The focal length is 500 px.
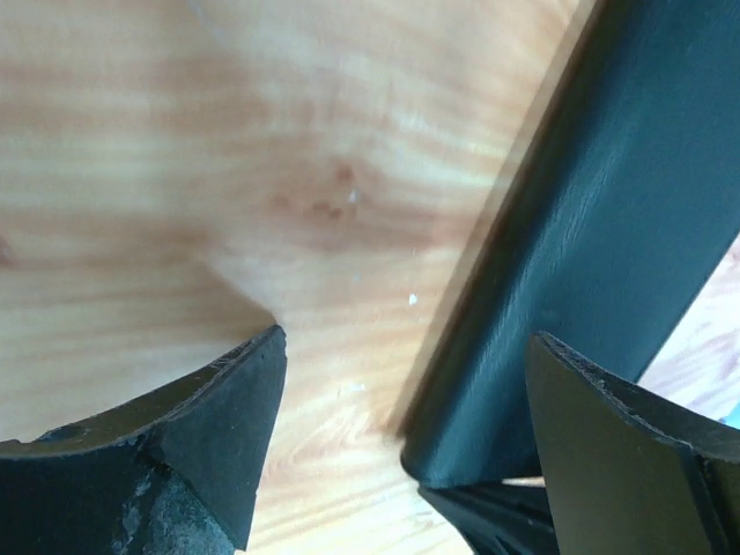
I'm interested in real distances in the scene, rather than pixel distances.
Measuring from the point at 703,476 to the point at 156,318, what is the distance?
0.120 m

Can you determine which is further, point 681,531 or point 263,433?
point 263,433

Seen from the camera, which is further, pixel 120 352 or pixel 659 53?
pixel 659 53

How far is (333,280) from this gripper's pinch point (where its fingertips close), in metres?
0.028

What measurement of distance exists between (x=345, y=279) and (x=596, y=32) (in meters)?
0.111

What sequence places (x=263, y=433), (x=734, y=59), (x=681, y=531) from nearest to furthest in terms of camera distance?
1. (x=681, y=531)
2. (x=263, y=433)
3. (x=734, y=59)

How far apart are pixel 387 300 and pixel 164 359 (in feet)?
0.232

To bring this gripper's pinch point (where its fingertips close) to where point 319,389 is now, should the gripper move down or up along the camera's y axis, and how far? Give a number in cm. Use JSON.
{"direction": "down", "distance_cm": 2.0}

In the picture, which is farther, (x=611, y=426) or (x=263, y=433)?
(x=263, y=433)

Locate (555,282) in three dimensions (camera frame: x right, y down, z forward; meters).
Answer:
(0.071, 0.002, 0.187)

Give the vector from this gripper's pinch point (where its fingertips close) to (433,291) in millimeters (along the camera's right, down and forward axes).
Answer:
(13, -14, 32)

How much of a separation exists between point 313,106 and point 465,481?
182 millimetres

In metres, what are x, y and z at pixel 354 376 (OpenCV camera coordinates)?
(-0.005, 0.036, 0.183)

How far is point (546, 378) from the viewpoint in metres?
0.123

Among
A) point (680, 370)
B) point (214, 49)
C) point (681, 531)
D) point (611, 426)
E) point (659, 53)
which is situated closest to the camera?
point (681, 531)

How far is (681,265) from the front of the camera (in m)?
0.239

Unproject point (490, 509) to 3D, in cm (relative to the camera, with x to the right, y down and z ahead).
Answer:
(5.5, 10.6, 22.2)

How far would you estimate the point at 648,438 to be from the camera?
0.071 m

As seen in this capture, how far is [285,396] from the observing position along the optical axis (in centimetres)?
16.9

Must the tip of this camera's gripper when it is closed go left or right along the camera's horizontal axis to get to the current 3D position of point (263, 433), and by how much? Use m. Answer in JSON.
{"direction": "left", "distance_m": 0.037}

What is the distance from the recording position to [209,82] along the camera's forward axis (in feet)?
0.354

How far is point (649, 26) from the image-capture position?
14.7 centimetres

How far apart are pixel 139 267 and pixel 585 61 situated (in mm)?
144

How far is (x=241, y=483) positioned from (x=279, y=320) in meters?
0.051

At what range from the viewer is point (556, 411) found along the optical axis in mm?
114

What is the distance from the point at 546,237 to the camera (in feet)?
0.565

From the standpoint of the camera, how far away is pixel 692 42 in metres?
0.159
